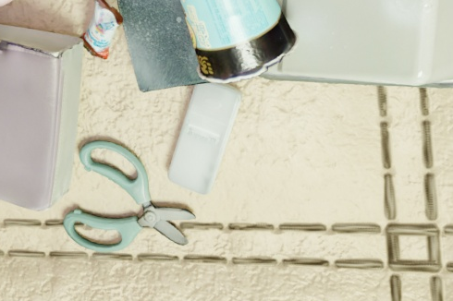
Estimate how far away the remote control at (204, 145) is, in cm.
97.6
